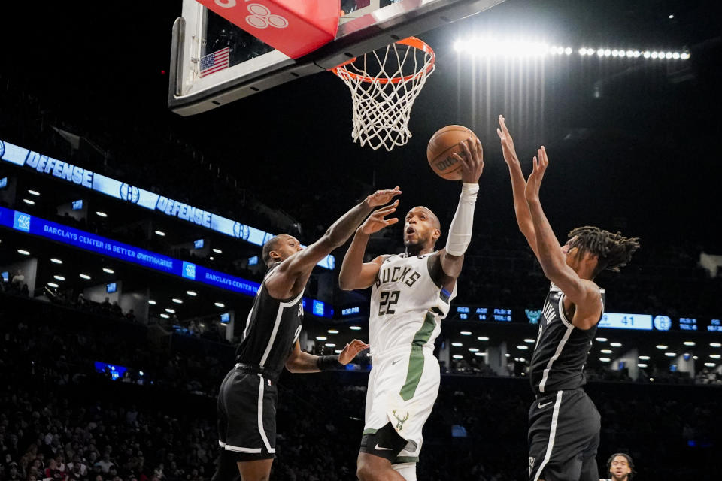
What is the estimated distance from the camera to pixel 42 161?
26469 mm

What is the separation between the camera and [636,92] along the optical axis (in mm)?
25922

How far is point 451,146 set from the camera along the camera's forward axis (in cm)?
516

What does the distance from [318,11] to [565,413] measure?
2.96 meters

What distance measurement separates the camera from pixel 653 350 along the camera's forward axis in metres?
36.2

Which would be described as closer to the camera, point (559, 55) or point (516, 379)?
point (559, 55)

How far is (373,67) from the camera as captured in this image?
928 centimetres

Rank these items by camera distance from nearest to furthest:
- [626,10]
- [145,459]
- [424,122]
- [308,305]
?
[145,459] → [626,10] → [424,122] → [308,305]

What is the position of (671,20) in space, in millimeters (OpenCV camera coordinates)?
(8470, -6006, 22047)

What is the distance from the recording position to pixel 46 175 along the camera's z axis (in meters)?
26.5

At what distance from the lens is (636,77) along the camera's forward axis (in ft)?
82.8

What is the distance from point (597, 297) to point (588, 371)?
94.0 ft

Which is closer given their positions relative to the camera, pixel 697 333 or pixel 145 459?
pixel 145 459

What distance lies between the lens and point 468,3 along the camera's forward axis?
15.4 ft

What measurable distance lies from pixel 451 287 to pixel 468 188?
2.24 feet

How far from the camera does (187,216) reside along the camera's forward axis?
3053 centimetres

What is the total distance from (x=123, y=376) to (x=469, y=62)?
43.8 ft

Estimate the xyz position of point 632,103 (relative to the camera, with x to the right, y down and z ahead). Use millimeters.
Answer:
(8928, -4507, 26516)

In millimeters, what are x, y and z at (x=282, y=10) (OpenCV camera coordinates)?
(-498, -1455, 5113)

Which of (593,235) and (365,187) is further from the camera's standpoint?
(365,187)

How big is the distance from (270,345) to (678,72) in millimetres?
22563

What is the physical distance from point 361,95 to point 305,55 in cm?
253

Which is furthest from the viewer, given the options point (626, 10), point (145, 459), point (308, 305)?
point (308, 305)
